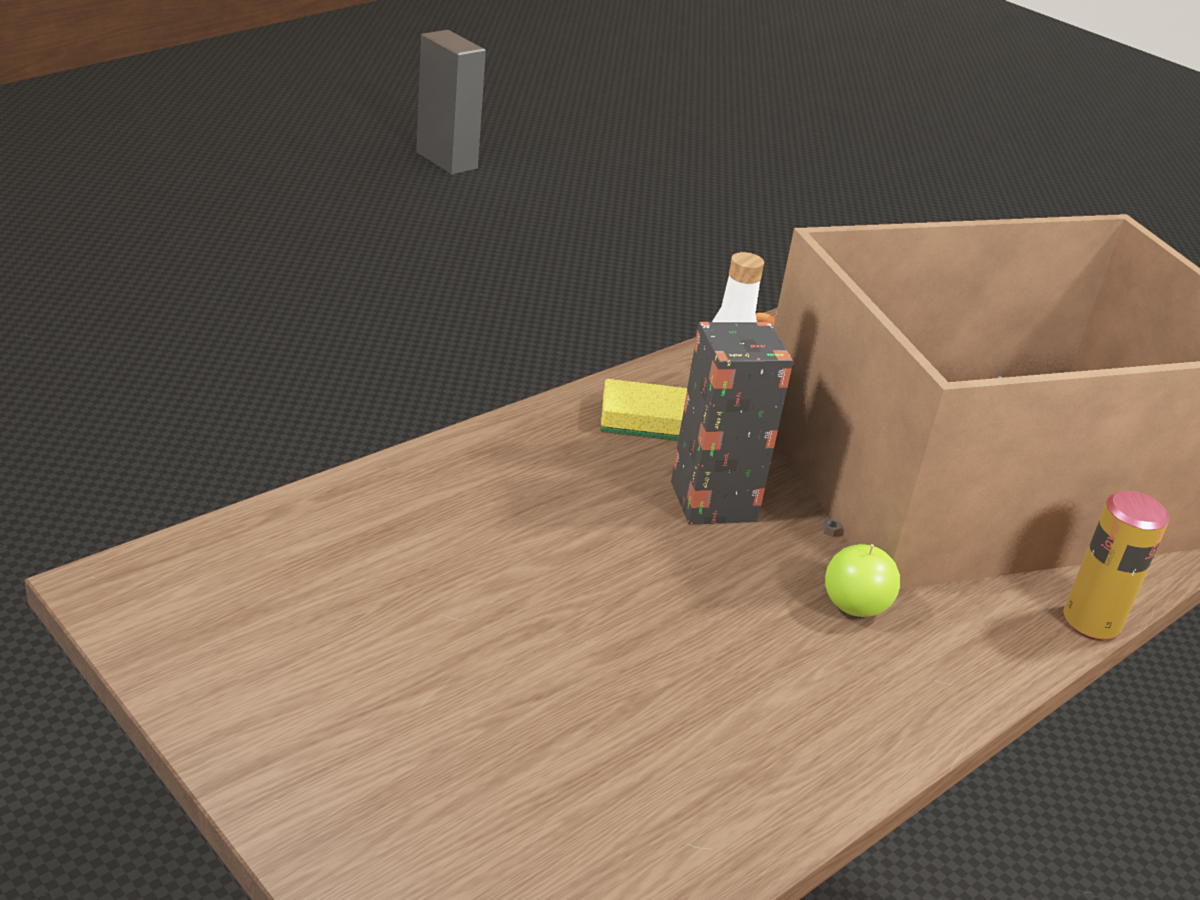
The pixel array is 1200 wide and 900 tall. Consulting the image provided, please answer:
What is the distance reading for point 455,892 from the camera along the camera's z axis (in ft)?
3.152

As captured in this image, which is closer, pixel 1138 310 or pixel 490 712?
pixel 490 712

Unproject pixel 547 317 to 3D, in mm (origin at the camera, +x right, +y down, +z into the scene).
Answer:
(-129, -325, 3428)

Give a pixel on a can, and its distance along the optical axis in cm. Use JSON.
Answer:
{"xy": [1115, 564], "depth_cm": 121.3}

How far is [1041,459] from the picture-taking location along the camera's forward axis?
1.249 metres

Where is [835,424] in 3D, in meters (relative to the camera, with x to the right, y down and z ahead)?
(0.226, -0.025, 1.345)

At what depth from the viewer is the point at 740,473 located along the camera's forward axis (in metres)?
1.311

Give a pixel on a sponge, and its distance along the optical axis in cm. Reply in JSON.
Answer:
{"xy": [642, 409], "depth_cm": 144.0}

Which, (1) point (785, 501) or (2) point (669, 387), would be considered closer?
(1) point (785, 501)

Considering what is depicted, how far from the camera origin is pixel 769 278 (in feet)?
12.264

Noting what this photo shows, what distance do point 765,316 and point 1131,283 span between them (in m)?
0.393

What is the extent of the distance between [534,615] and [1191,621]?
195.3 cm

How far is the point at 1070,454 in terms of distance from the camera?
1257mm

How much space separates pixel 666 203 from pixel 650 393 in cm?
267.8

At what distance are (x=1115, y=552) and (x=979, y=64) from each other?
4665 mm

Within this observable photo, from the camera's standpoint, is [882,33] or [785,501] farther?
[882,33]

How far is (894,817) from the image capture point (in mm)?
1075

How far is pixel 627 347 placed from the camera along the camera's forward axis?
10.996 ft

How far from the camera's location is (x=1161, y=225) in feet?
14.246
